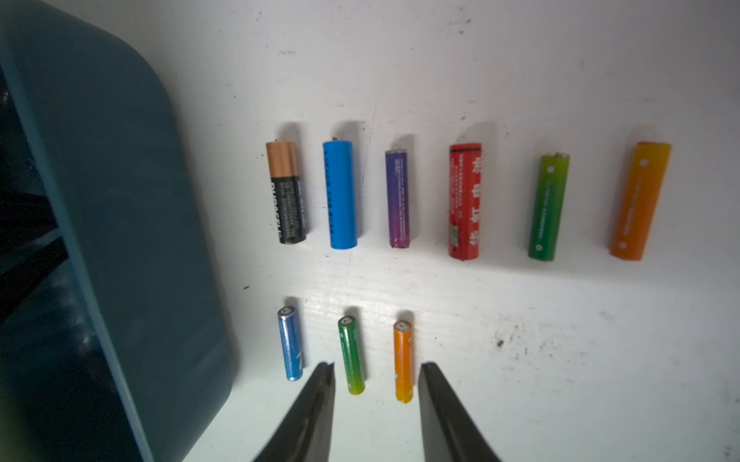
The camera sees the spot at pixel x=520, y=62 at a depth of 10.5 cm.
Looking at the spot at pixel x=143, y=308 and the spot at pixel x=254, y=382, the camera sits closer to the spot at pixel x=143, y=308.
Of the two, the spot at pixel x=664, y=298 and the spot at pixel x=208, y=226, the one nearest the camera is the spot at pixel x=664, y=298.
